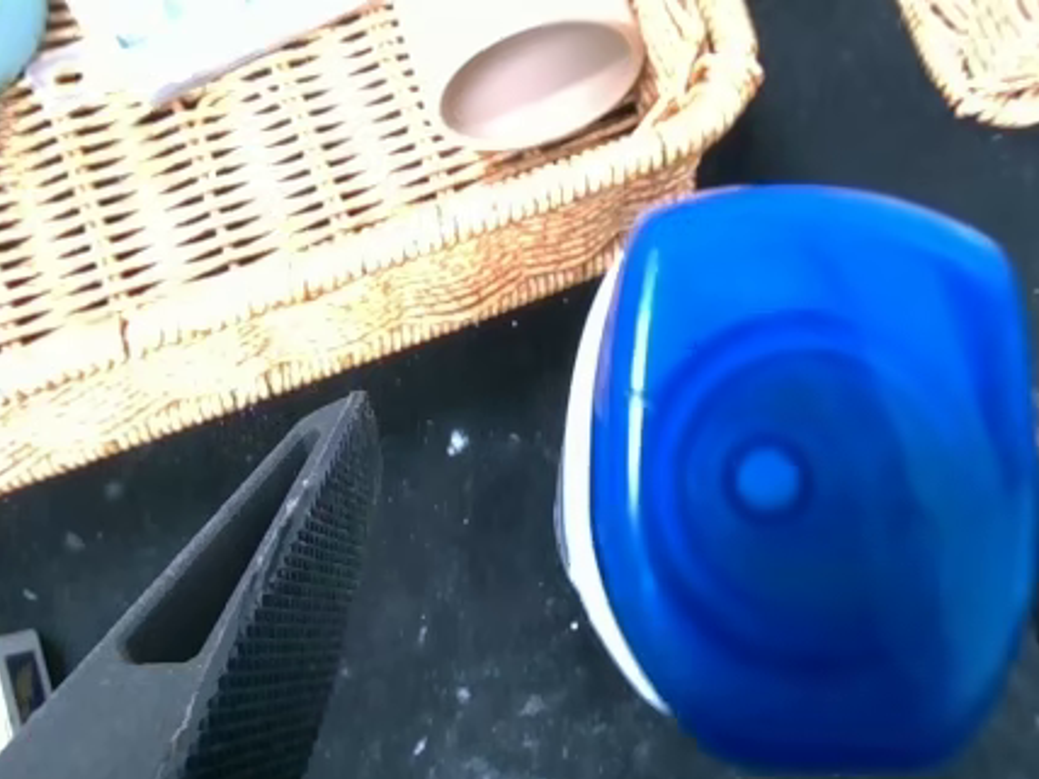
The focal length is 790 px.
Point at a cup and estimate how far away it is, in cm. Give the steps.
Pixel: (530, 64)
Opposite edges: (416, 75), (637, 75)
Apparent span = 637 - 416 = 221 px
Real span ≈ 5.4 cm
Depth = focal length × real span / apparent span = 790 × 5.4 / 221 = 19.3 cm
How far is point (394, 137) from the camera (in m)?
0.217
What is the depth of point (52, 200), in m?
0.209
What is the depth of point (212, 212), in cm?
21.0
